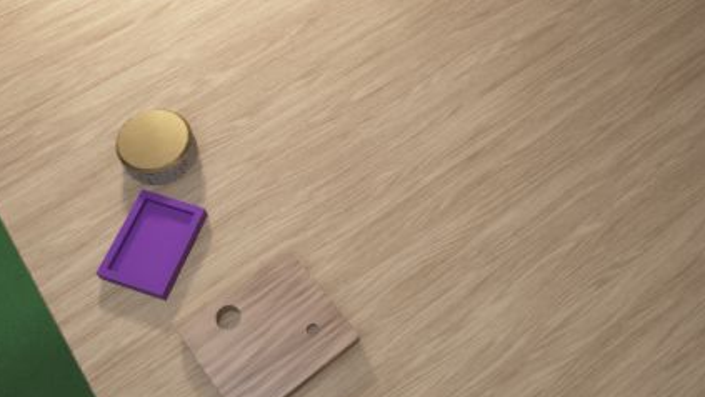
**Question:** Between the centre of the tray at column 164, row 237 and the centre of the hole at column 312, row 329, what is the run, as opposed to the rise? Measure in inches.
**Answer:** About 7.8 in

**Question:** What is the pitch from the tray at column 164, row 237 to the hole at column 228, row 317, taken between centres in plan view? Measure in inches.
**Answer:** About 4.8 in

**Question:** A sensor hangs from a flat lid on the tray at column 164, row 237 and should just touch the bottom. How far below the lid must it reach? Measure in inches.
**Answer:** About 0.3 in

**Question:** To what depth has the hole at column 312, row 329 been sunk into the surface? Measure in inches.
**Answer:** About 0.3 in

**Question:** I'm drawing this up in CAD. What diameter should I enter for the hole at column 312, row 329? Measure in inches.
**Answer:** About 0.5 in

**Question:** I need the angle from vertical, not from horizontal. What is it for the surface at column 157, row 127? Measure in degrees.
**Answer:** About 90 degrees

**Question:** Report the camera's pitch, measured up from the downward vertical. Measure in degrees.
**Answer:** About 27 degrees

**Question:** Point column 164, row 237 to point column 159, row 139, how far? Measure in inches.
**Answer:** About 4.4 in

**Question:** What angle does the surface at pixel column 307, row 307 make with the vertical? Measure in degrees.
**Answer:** About 90 degrees

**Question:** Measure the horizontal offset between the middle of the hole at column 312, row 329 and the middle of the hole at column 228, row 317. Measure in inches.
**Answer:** About 3.4 in

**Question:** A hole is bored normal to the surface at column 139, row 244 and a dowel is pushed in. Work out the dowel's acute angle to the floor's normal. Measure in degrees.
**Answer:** About 0 degrees

